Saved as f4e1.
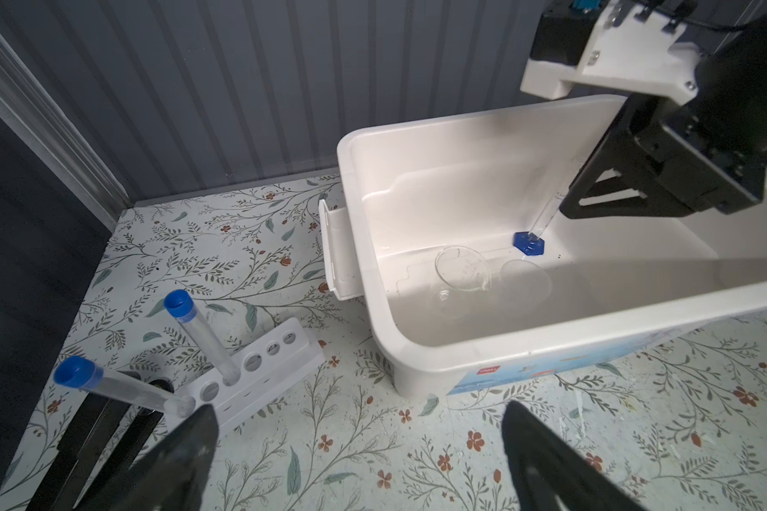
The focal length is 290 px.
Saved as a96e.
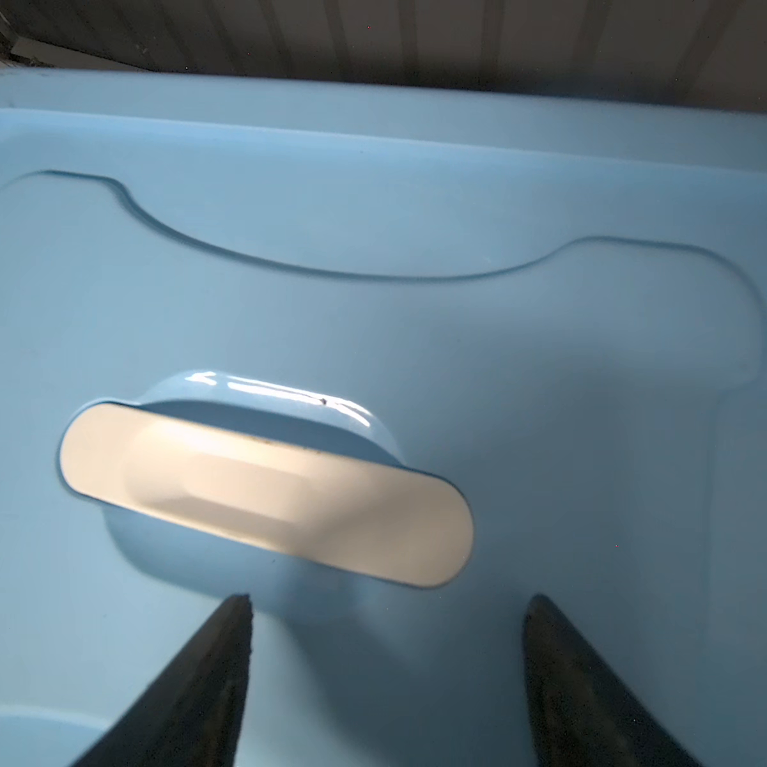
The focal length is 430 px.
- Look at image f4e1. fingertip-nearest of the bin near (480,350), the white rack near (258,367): The bin.
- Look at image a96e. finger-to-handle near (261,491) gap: 1.6 in.
